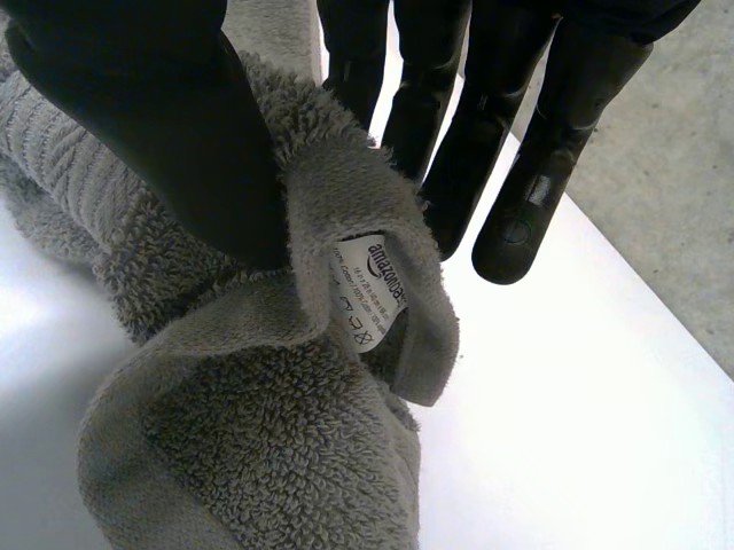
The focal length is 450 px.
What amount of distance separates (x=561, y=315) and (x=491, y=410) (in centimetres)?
16.2

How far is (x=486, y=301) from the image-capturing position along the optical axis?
1.208ft

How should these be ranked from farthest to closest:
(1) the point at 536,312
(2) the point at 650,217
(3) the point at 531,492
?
(2) the point at 650,217 > (1) the point at 536,312 > (3) the point at 531,492

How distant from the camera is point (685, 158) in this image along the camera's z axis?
1.724 ft

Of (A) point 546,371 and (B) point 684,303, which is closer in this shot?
(A) point 546,371

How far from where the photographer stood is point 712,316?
1.806ft

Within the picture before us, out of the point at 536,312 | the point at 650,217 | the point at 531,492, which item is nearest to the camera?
the point at 531,492

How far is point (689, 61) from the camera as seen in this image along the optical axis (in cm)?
50.1

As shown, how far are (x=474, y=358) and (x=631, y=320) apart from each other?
27.9cm

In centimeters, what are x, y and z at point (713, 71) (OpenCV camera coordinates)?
(38.5, -21.9, 49.1)

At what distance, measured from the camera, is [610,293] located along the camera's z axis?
1.673ft

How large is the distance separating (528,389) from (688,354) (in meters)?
0.317

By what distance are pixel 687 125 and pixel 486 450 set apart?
46.8 centimetres

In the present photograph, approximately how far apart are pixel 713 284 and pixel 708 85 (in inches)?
9.10

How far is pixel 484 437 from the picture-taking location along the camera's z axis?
29.4 cm

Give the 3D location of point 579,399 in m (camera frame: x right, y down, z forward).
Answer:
(0.176, 0.104, 0.365)

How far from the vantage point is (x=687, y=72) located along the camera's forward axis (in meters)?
0.504

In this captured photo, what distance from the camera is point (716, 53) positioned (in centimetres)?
48.6

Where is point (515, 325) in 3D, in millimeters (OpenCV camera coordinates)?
(126, 45, 374)

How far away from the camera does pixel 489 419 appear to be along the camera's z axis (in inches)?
11.96

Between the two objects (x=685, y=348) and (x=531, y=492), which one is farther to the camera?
(x=685, y=348)

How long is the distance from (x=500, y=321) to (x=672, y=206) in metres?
0.343

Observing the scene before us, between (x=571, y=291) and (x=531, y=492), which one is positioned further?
(x=571, y=291)
